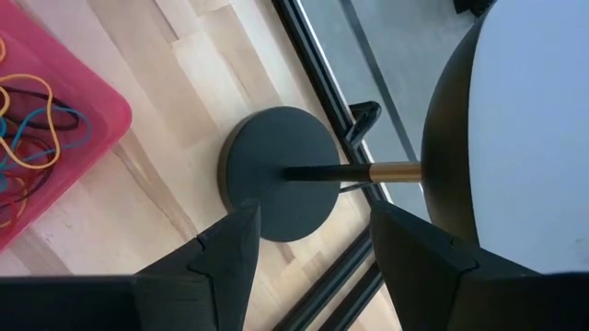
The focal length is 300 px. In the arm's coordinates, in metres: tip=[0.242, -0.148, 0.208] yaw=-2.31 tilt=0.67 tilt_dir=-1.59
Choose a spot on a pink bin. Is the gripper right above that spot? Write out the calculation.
Pink bin: pixel (38, 56)
Going straight down, the gripper lands at: (191, 194)
Gap right in the image: about -0.123 m
Gap up in the image: about 0.111 m
Image right, in the arm's axes = (cos(yaw), sin(yaw)) = (cos(-2.31), sin(-2.31)) = (-0.674, -0.739)
Image up, in the arm's axes = (-sin(yaw), cos(yaw)) = (0.739, -0.674)
Move = gap right * image right + gap up * image up = -0.123 * (-0.674, -0.739) + 0.111 * (0.739, -0.674) = (0.165, 0.016) m
Goal = tip + move = (0.242, -0.148) + (0.165, 0.016) = (0.407, -0.132) m
Distance to move = sqrt(0.165^2 + 0.016^2) = 0.166 m
Lined up (within 0.02 m)? 0.166 >= 0.02, so no
